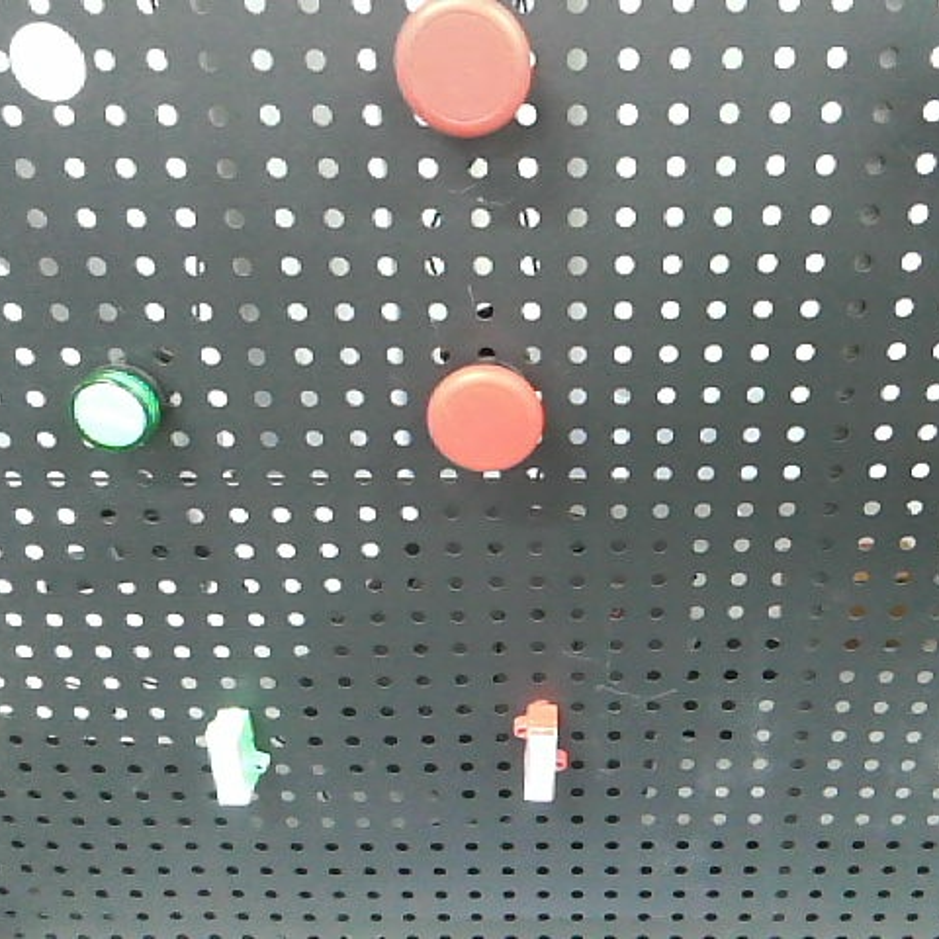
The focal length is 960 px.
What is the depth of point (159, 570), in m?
0.37
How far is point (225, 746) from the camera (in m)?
0.39
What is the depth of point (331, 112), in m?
0.30
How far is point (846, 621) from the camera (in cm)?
38.7
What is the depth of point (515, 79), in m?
0.27
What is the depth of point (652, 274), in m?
0.32
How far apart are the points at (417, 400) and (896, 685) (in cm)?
23.0
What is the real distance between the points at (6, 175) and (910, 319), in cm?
30.0
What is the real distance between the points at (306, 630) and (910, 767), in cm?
26.5
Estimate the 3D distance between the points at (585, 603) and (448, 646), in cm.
5.8
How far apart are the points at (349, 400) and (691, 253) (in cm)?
12.9
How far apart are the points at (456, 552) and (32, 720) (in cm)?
20.1
